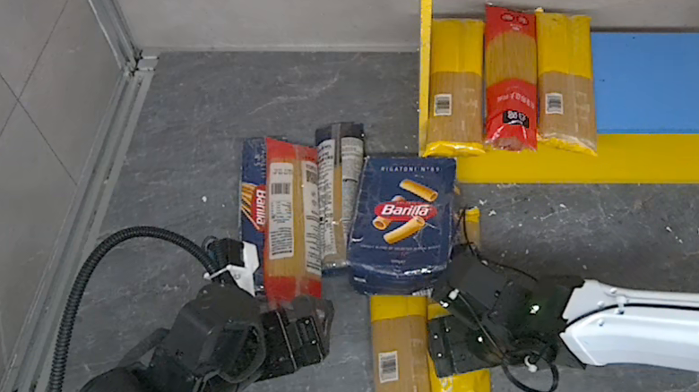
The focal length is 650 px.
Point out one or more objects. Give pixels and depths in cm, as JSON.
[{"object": "yellow spaghetti pack top", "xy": [456, 50], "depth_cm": 99.7}]
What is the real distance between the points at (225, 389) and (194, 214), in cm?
46.5
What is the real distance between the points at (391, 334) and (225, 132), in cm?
46.3
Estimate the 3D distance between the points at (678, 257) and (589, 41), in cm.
35.5
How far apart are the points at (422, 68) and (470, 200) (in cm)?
27.7
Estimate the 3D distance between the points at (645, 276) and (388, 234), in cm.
38.1
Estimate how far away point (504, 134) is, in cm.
88.9
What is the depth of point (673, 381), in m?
0.853
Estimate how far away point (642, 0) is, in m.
1.191
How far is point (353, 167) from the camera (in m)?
1.025
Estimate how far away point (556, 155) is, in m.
0.899
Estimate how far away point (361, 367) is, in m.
0.863
